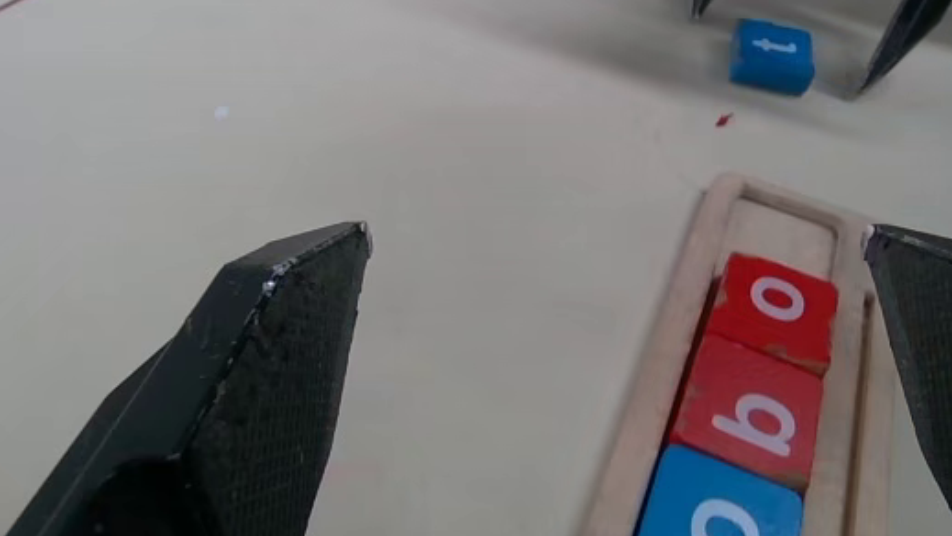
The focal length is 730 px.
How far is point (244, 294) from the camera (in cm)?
7.2
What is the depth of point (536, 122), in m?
0.246
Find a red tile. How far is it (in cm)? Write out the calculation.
Position in the image: (774, 309)
Edge pixels: (719, 290), (830, 330)
Size in the image = √((830 − 719)² + (330 − 290)²) = 118 px
Physical size ≈ 3.0 cm
Depth = focal length × physical size ÷ size in the image = 730 × 3.0 ÷ 118 = 18.6 cm
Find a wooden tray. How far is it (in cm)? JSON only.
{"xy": [749, 217], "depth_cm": 22.7}
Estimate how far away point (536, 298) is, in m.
0.195
